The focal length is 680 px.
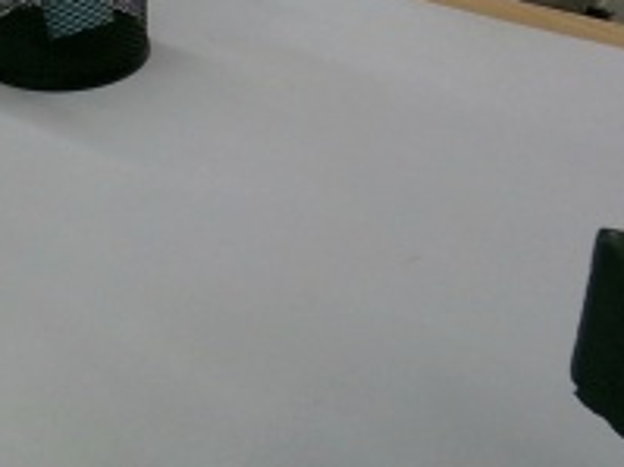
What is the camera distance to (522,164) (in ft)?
0.953

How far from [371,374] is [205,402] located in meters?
0.048

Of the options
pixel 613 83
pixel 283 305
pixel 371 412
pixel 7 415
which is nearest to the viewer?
pixel 7 415

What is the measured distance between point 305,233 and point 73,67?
0.434ft

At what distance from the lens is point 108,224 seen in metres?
0.226

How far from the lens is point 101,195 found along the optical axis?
23.6cm

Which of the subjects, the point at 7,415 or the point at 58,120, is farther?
the point at 58,120

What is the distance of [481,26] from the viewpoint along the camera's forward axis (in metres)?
0.394

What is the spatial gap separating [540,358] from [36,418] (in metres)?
0.142

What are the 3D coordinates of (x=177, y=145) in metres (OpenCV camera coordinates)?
(-0.054, -0.035, 0.266)

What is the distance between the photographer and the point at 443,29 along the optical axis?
0.386 meters

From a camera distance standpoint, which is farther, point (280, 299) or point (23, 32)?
point (23, 32)

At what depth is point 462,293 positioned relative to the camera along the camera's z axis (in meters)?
0.226

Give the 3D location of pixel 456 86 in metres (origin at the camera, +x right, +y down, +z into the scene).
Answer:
(0.066, -0.070, 0.335)

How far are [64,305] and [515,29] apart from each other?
0.304 meters

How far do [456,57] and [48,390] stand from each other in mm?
268

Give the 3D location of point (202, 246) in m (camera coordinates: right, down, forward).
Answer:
(-0.037, 0.004, 0.224)

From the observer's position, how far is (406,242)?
9.51 inches

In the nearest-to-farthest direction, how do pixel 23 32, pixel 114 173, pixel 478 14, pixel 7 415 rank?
pixel 7 415
pixel 114 173
pixel 23 32
pixel 478 14

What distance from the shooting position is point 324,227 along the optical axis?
241 mm

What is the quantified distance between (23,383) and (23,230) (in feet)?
0.208

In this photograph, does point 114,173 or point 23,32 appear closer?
point 114,173

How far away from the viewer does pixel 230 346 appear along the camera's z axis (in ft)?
0.638
